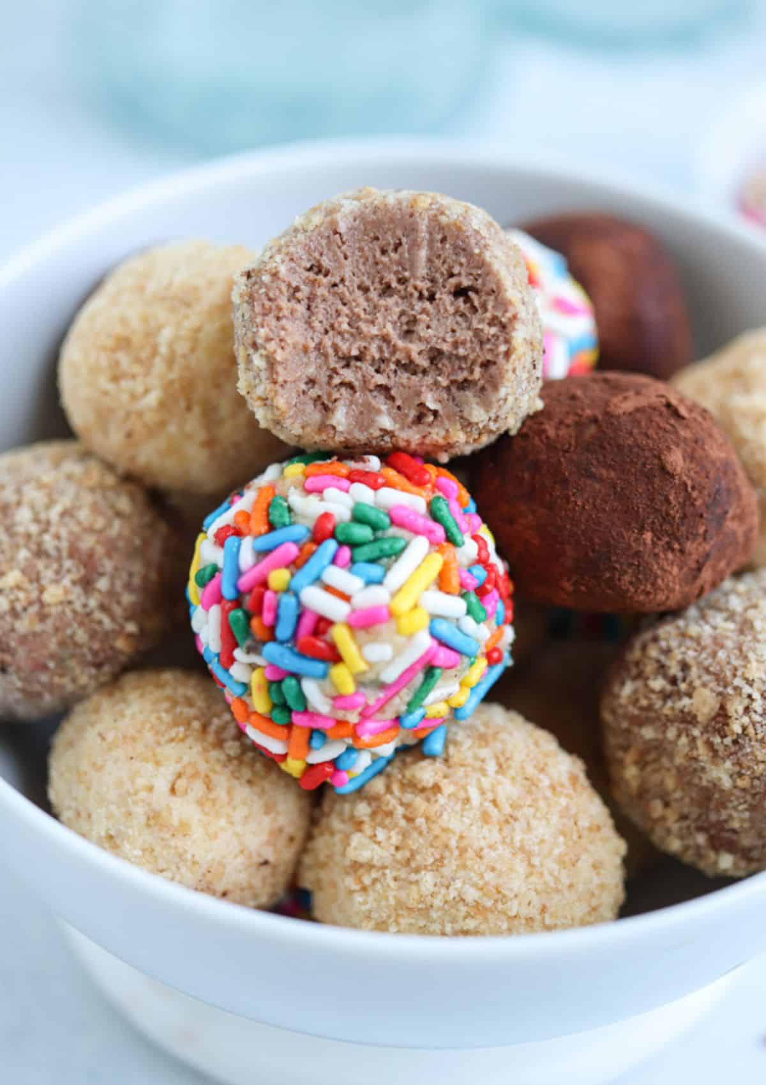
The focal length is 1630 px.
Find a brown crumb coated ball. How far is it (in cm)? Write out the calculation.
Location: (468, 841)
Endpoints: (302, 860), (611, 821)
Span in pixels = sqrt((611 - 302)**2 + (860 - 821)**2) = 311 px
Physical span ~ 2.9 cm
Distance from the camera = focal length * physical span / span in pixels = 1630 * 2.9 / 311 = 15.2 cm
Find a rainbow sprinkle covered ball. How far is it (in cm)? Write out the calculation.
Location: (350, 612)
Endpoints: (318, 784), (373, 456)
Span in pixels = sqrt((373 - 318)**2 + (784 - 456)**2) = 333 px
Physical span ~ 3.0 cm
Distance from the camera = focal length * physical span / span in pixels = 1630 * 3.0 / 333 = 14.7 cm
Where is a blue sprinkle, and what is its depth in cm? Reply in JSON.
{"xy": [230, 567], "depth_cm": 14.7}
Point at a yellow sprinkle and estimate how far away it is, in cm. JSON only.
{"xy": [195, 571], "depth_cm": 15.3}
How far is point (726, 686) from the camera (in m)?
0.155
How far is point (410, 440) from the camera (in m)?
0.151
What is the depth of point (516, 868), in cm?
14.9
